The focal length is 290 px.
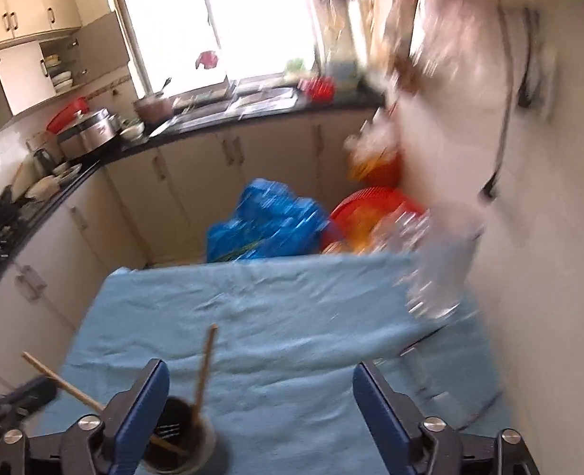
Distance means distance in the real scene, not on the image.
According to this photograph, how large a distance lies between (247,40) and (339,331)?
1.76 meters

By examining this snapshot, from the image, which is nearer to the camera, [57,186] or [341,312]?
[341,312]

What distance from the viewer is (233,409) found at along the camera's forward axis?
309 mm

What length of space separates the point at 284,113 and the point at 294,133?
0.324 ft

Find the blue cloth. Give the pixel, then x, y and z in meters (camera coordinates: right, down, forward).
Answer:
(290,319), at (-0.002, 0.118, 0.415)

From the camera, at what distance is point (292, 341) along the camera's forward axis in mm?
383

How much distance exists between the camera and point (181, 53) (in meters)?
1.51

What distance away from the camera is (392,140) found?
3.292 ft

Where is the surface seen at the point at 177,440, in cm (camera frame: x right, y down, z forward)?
(-10.9, 19.4, 21.6)

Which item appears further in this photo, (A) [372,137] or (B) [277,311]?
(A) [372,137]

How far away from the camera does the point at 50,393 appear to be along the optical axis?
5.04 inches

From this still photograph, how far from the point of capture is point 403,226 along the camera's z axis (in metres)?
0.36

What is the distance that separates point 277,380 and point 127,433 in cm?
30.2

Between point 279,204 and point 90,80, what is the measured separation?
1724mm

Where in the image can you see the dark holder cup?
(180, 442)

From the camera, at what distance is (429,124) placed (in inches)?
29.74

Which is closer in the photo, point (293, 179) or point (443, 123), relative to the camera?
point (443, 123)

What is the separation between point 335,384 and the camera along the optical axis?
1.066ft

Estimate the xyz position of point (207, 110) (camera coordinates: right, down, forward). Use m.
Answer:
(-0.453, -0.736, 1.497)
